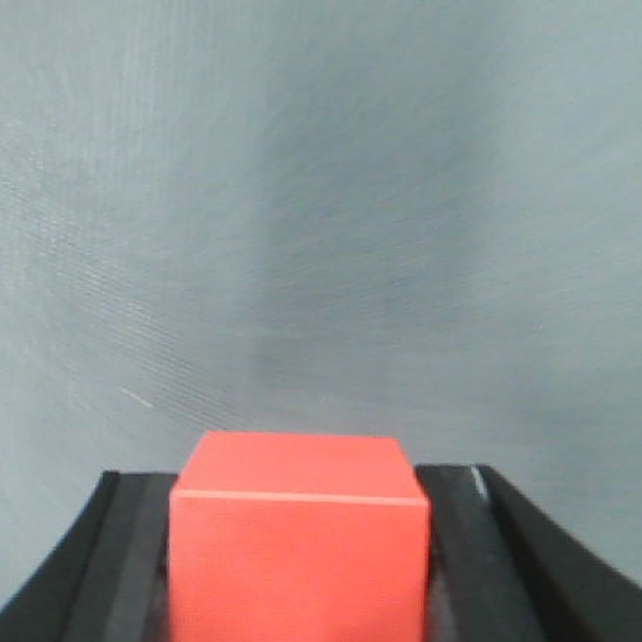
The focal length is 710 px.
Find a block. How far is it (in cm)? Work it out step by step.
Location: (298, 566)
Endpoints: (168, 563), (428, 563)
Size in pixels = 428 - 168 = 260 px
Physical size ≈ 3.5 cm
Depth = focal length × physical size / size in pixels = 710 × 3.5 / 260 = 9.6 cm
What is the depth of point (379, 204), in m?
0.193
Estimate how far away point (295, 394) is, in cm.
19.1
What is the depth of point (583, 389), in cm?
18.9
